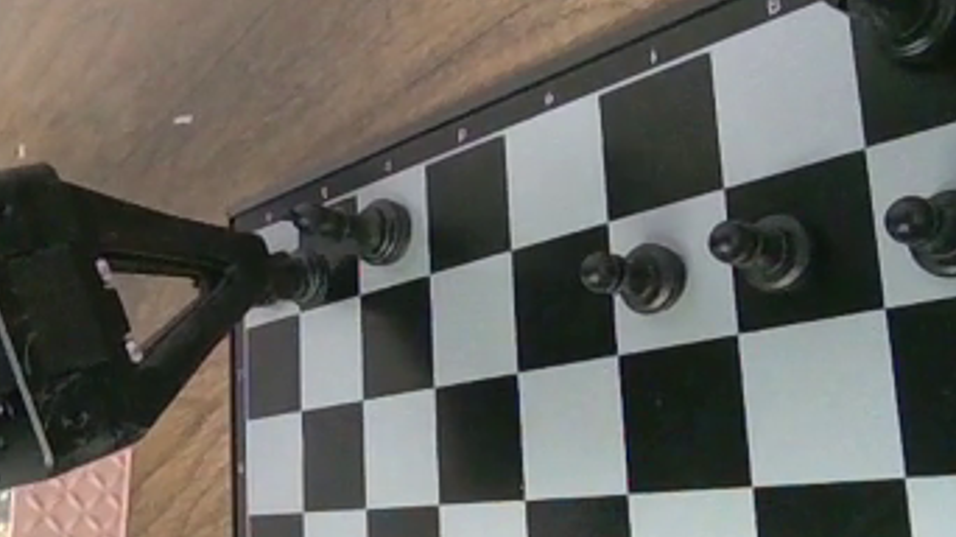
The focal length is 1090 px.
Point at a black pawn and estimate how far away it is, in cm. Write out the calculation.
Location: (951, 230)
Endpoints: (944, 191), (944, 275)
Size in pixels = 275 - 191 = 84 px
Actual size ≈ 1.5 cm
Depth = focal length × actual size / size in pixels = 1090 × 1.5 / 84 = 19.5 cm
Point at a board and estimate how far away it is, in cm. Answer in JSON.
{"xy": [543, 516], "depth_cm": 26.4}
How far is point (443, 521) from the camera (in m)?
0.291
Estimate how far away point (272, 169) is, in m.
0.404
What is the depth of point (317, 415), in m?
0.340
